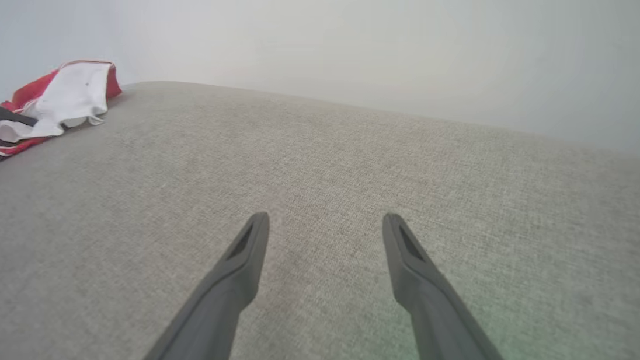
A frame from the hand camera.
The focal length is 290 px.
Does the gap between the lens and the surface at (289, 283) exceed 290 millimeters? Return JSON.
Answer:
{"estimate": false}
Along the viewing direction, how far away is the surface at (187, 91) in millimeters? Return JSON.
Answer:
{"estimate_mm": 345}
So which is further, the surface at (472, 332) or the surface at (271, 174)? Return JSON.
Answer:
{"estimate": "surface at (271, 174)"}
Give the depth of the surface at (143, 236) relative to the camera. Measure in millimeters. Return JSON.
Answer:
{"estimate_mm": 159}
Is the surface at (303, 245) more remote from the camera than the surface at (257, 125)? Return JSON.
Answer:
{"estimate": false}
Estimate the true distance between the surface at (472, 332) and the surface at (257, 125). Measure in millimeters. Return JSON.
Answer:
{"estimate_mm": 220}
